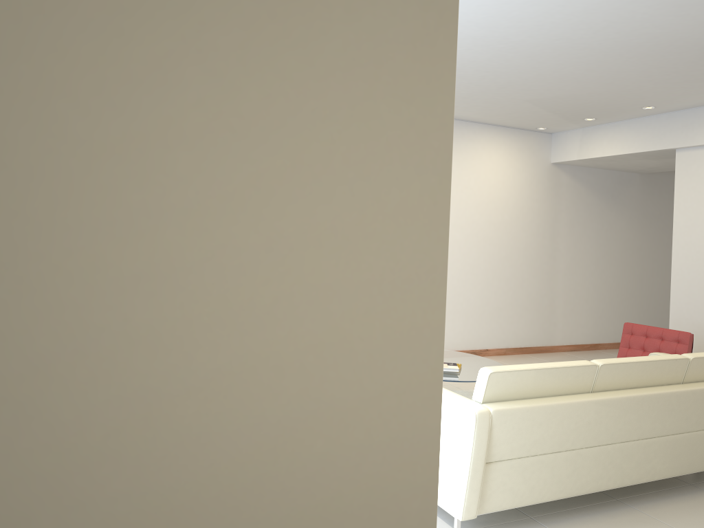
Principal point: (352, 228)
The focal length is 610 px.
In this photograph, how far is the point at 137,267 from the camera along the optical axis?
0.86 m

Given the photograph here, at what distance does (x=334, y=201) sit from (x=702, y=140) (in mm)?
7058

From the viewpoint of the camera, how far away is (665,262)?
994 centimetres

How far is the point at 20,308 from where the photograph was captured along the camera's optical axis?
80 centimetres

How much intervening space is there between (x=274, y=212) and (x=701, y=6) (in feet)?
13.7

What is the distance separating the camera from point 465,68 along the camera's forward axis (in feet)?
18.8

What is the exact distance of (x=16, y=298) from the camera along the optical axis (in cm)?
80

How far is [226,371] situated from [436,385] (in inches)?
15.1

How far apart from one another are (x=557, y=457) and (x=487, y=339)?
5122mm

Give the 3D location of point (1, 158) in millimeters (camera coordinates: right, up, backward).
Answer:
(-453, 90, -786)

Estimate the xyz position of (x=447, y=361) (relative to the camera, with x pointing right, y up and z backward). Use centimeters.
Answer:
(92, -129, -585)

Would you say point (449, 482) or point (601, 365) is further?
point (601, 365)

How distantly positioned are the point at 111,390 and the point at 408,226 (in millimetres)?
531

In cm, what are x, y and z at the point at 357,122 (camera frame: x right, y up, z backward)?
(1, 18, -101)

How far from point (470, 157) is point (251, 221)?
7572 millimetres

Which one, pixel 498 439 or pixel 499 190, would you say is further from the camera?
pixel 499 190

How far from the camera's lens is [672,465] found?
149 inches

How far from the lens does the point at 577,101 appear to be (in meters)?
6.83

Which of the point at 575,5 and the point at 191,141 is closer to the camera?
the point at 191,141

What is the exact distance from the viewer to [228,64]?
0.91 m

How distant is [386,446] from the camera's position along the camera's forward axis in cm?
104

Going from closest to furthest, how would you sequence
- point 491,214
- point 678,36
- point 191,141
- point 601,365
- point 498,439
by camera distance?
1. point 191,141
2. point 498,439
3. point 601,365
4. point 678,36
5. point 491,214

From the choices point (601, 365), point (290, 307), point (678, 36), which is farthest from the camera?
point (678, 36)
